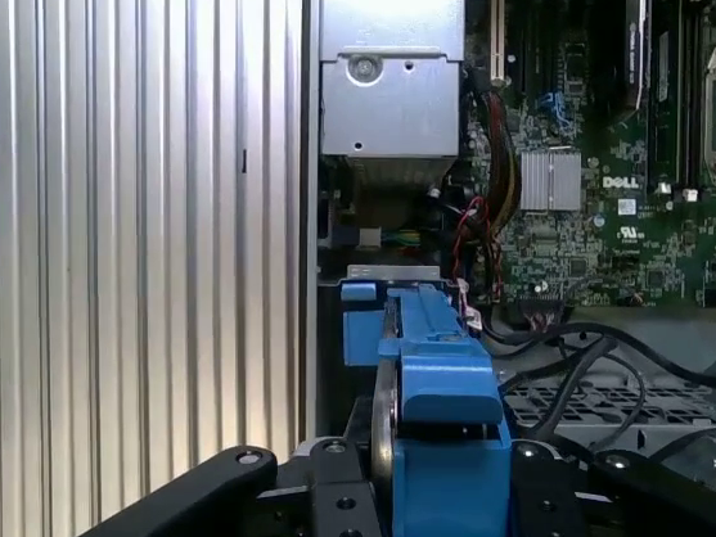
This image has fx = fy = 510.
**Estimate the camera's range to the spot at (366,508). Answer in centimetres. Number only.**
8.6

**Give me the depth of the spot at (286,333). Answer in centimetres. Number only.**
40.4

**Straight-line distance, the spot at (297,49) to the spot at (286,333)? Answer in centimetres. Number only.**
22.4

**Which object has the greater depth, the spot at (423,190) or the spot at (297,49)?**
spot at (297,49)

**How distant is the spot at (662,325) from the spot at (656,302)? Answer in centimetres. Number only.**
2.4

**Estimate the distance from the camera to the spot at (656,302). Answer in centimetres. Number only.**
37.1

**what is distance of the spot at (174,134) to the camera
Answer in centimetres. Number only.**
40.3

